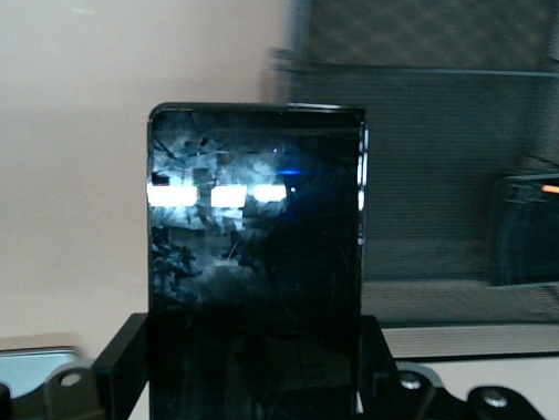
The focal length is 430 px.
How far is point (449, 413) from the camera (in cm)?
10.4
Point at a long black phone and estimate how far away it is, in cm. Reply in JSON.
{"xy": [256, 298], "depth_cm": 15.1}
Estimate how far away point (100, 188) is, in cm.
39.8
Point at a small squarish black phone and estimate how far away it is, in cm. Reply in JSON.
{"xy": [542, 224], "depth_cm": 28.3}
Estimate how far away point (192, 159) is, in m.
0.15
